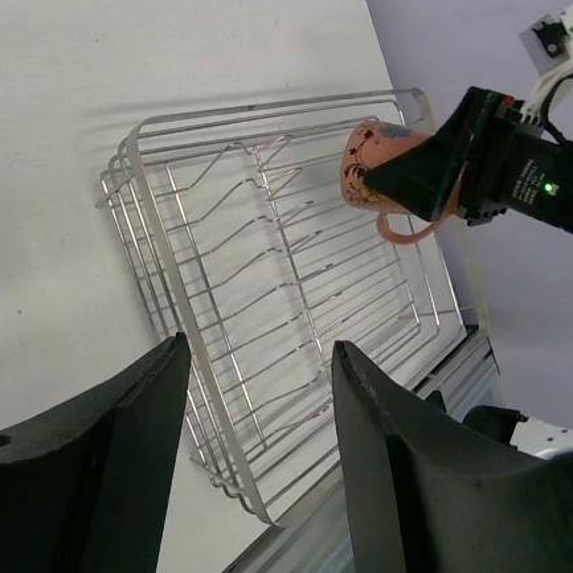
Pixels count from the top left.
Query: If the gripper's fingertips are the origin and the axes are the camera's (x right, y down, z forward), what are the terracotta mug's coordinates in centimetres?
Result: [9.0, -14.3, 29.6]
